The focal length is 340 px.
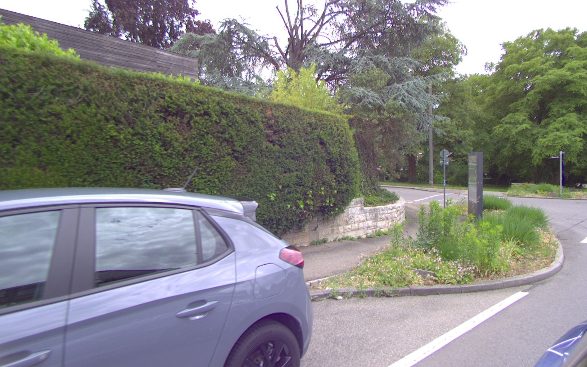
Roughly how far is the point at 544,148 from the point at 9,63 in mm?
34867

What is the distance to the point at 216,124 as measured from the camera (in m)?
5.33

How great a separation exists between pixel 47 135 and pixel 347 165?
219 inches

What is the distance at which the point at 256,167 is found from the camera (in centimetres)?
588

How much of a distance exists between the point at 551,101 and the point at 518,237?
104ft

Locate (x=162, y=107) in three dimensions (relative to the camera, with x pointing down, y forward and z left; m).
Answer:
(-1.06, 4.85, 1.88)

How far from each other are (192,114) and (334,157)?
3.24 m

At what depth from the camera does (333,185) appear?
7346mm

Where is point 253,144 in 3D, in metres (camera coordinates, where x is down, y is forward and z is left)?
(-0.63, 5.81, 0.68)

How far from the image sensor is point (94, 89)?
167 inches

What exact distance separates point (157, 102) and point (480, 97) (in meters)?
42.2

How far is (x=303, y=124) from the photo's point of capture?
21.6 feet

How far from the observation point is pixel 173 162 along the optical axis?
490 cm

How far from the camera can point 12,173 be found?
146 inches

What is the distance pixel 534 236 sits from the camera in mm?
7108

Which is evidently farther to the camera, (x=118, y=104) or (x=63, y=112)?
(x=118, y=104)

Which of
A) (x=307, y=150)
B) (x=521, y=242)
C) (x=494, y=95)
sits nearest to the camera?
(x=307, y=150)

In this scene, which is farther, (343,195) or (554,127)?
(554,127)

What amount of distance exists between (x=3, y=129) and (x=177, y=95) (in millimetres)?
2053

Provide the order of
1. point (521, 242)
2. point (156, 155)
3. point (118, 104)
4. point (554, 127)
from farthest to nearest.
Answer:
point (554, 127) > point (521, 242) > point (156, 155) > point (118, 104)

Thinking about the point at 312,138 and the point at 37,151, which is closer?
the point at 37,151

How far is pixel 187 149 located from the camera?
5.14 metres

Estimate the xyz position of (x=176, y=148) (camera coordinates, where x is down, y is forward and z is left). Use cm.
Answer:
(-49, 492, 171)
